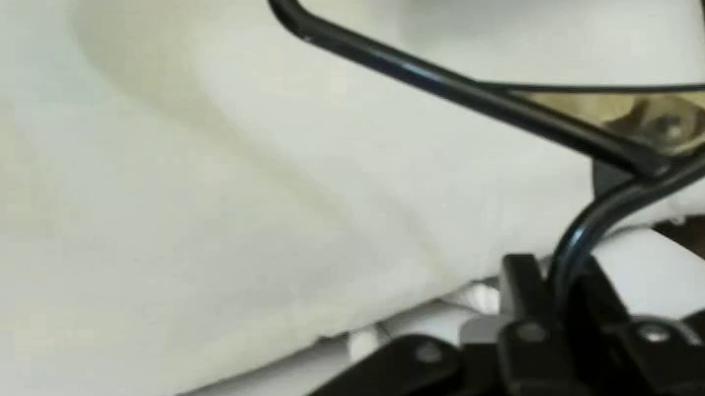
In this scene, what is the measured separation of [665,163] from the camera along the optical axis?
137mm

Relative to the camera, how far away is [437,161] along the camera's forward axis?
0.340 metres

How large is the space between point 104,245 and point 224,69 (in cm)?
9.3

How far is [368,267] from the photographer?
1.157ft

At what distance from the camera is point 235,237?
330 mm

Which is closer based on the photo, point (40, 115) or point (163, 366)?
point (40, 115)

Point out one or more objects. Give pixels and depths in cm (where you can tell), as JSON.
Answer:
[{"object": "black coat hanger", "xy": [420, 73]}, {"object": "white pillow", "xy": [173, 169], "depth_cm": 31.8}]

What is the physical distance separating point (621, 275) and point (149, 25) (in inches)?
10.16

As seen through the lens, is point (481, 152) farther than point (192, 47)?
Yes

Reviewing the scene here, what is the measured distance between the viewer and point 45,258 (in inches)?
12.92

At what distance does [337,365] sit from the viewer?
0.380 meters

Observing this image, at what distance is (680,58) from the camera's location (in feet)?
1.279

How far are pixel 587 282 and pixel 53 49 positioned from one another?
24.5 centimetres

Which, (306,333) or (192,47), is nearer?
(192,47)

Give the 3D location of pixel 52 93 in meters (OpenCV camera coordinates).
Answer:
(-0.122, -0.042, 0.310)

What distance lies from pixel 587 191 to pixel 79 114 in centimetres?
24.5

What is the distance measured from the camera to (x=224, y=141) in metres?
0.318

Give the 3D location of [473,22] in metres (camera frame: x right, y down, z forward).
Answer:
(0.056, -0.080, 0.332)
